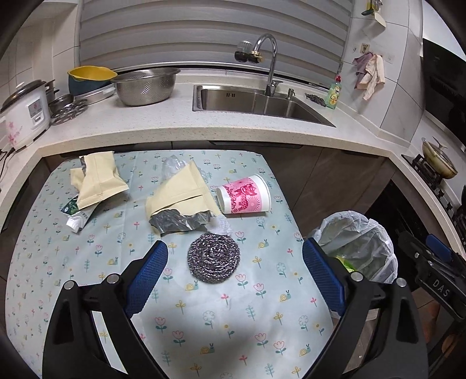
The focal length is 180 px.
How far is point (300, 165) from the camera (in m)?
0.618
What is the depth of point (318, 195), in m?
0.777
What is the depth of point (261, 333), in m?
0.183
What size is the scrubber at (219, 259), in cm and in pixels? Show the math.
Actual size ≈ 7.4 cm
Opposite edges: (187, 253), (239, 263)
Apparent size = √((239 − 187)² + (263 − 253)²) = 53 px
